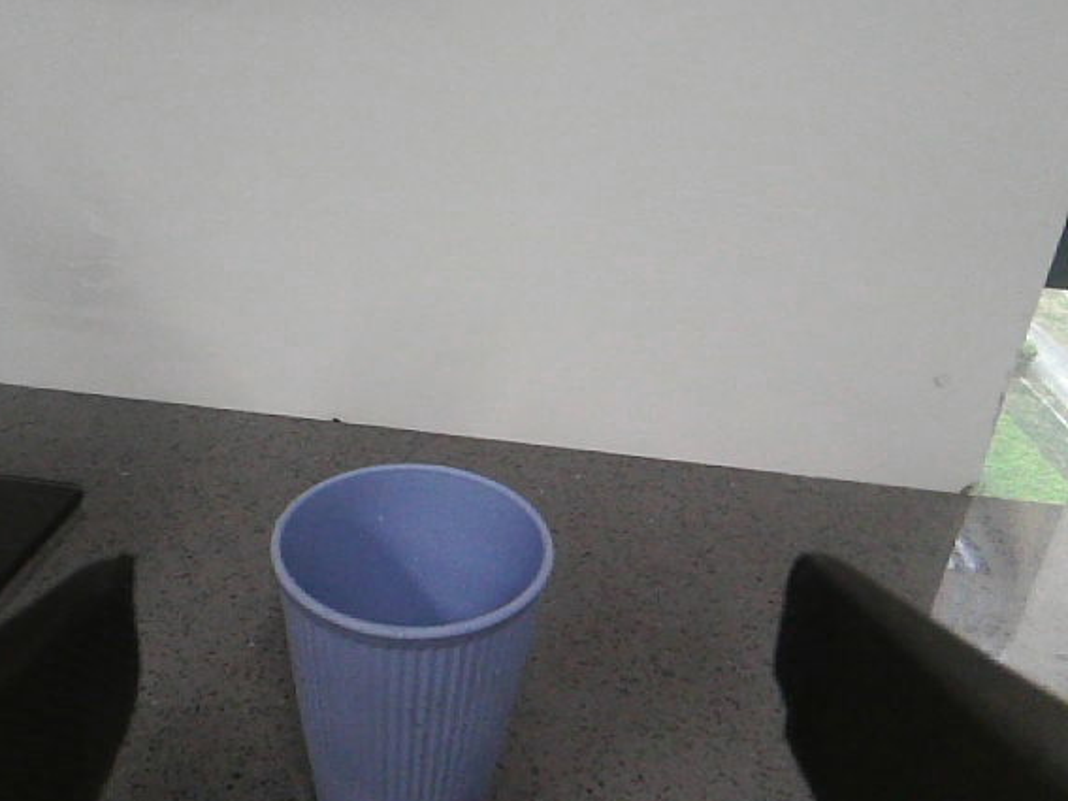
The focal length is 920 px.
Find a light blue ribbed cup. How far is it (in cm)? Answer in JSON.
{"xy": [413, 566], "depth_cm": 31.4}
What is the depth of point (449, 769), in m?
0.265
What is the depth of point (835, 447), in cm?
51.4
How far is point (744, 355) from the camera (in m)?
0.498
